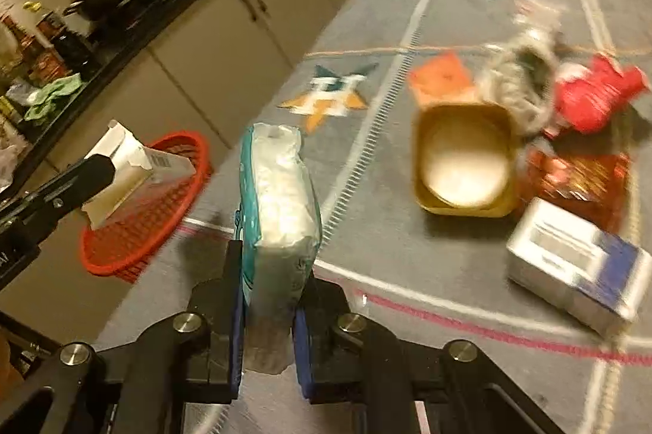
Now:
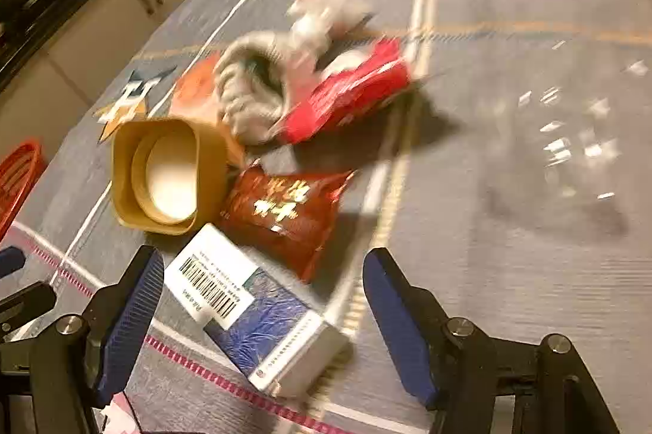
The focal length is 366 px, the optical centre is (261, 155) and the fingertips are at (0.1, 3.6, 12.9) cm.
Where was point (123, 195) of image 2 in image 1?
[416, 178]
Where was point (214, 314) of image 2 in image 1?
[577, 270]
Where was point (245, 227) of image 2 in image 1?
[567, 202]
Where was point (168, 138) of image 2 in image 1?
[458, 125]
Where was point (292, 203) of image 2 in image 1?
[600, 180]
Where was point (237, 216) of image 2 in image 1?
[555, 193]
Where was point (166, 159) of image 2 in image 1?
[454, 145]
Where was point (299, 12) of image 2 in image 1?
[527, 23]
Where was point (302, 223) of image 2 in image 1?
[610, 195]
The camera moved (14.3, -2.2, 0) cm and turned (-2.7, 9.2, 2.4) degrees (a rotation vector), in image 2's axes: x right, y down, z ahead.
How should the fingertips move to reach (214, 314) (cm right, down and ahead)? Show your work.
Same point in image 1: (577, 270)
Lens distortion: too large to triangulate
Depth ≈ 13.4 cm
Right of the camera ≈ -1.8 cm
Down from the camera ≈ 6.3 cm
Offset = (right, down, depth) - fingertips = (-1.8, 6.3, 13.4) - (0.1, 3.6, 12.9) = (-1.9, 2.7, 0.5) cm
Would the fingertips close on that exact spot? no
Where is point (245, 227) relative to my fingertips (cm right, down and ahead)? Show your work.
Same point in image 1: (567, 202)
Lens distortion: too large to triangulate
Depth ≈ 16.7 cm
Right of the camera = (x - centre x) * depth / focal length = (245 - 261) * 16.7 / 366 = -0.7 cm
Down from the camera = (y - centre y) * depth / focal length = (227 - 155) * 16.7 / 366 = 3.3 cm
Offset = (right, down, depth) - fingertips = (-0.7, 3.3, 16.7) - (0.1, 3.6, 12.9) = (-0.8, -0.3, 3.8) cm
Would the fingertips close on that exact spot? no
